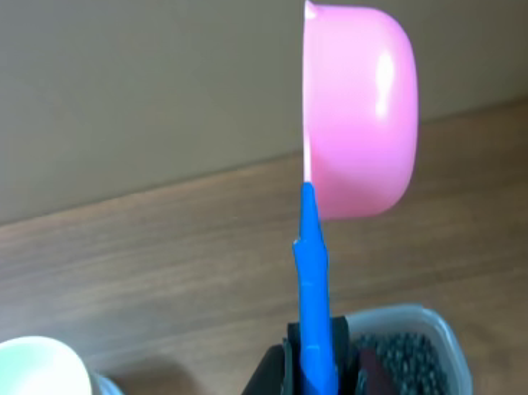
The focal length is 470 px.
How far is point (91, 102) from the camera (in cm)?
54.2
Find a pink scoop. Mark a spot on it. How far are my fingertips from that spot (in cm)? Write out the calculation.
Where the fingertips would meet: pixel (323, 369), depth ≈ 9.5 cm
Pink scoop: pixel (360, 63), depth ≈ 13.6 cm
Forward = object depth − fingertip depth = 13.6 − 9.5 = 4.1 cm
Right of the fingertips ≈ 1.1 cm
Down from the fingertips ≈ -7.4 cm
Total distance = √(forward² + right² + down²) = √(4.1² + 1.1² + (-7.4)²) = 8.5 cm
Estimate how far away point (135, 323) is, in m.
0.551
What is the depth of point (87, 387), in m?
0.409
